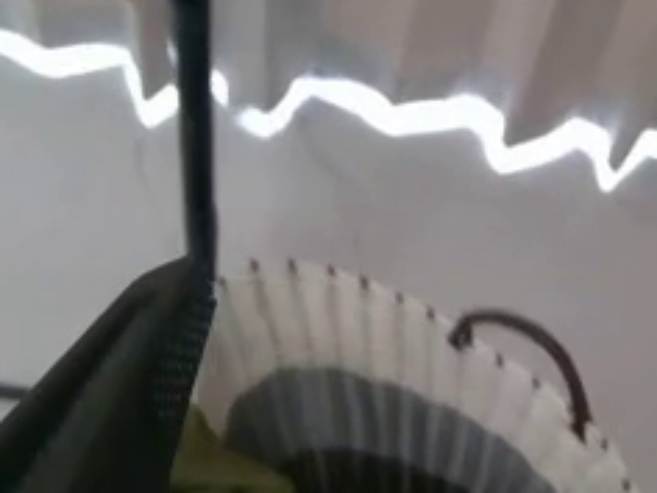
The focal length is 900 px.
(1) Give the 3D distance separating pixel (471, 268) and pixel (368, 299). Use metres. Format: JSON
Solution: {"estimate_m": 0.60}
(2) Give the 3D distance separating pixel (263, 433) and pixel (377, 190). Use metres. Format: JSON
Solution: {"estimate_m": 0.60}
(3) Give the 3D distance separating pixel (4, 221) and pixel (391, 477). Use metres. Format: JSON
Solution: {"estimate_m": 0.69}
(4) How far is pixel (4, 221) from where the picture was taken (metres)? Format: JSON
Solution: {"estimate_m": 1.37}
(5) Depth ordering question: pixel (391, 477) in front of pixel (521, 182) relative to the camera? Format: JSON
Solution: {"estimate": true}
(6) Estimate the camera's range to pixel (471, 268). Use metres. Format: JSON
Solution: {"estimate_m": 1.39}
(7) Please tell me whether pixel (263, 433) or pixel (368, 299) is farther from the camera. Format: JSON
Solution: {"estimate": "pixel (263, 433)"}
